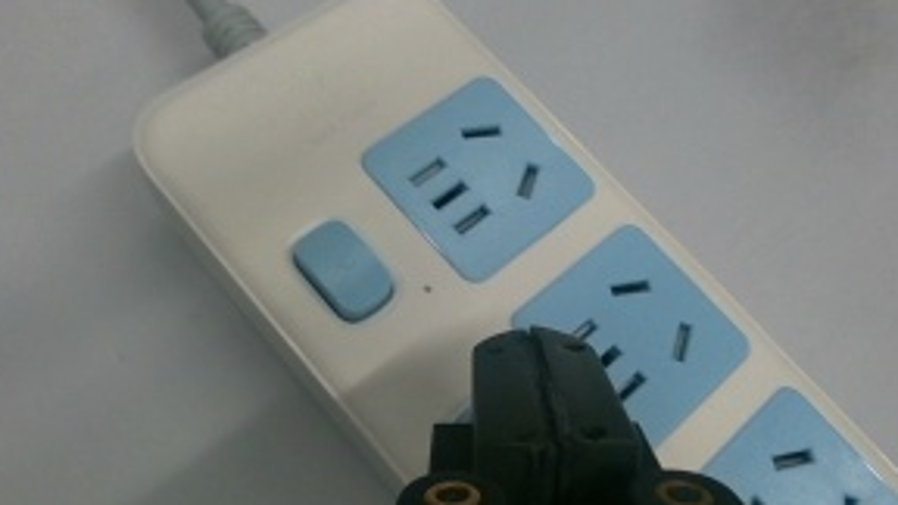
Would a sticker reading 'bigger of the pair' be misplaced if it went on the blue switch near 338,263 rather than the top outlet near 472,169?
A) yes
B) no
=> A) yes
If y increases upward from the bottom of the image, is the y of the top outlet near 472,169 minus the y of the blue switch near 338,263 negative or positive?
A) positive
B) negative
=> A) positive
If a camera held a short fixed distance away must tile images to capture a whole object, which of the blue switch near 338,263 or the top outlet near 472,169 would need fewer tiles?
A) the top outlet
B) the blue switch
=> B) the blue switch
